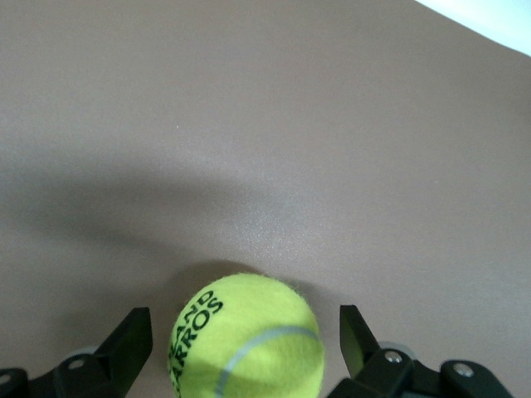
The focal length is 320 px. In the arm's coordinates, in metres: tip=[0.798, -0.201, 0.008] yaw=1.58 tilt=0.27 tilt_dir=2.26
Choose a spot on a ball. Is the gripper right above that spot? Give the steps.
Ball: pixel (246, 337)
Spot straight below the gripper: (246, 317)
Error right in the image: about -0.007 m
Error up in the image: about 0.006 m, ignoring height (the point only appears below the landing spot because of the viewpoint)
Image right, in the arm's axes = (cos(yaw), sin(yaw)) = (cos(1.58), sin(1.58)) = (-0.009, 1.000)
Image up, in the arm's axes = (-sin(yaw), cos(yaw)) = (-1.000, -0.009)
Move = error right * image right + error up * image up = -0.007 * (-0.009, 1.000) + 0.006 * (-1.000, -0.009) = (-0.006, -0.007) m
New position = tip + move = (0.798, -0.201) + (-0.006, -0.007) = (0.792, -0.208) m
Distance to move = sqrt((-0.006)^2 + (-0.007)^2) = 0.009 m
Lined up (within 0.02 m)? 0.009 < 0.02, so yes
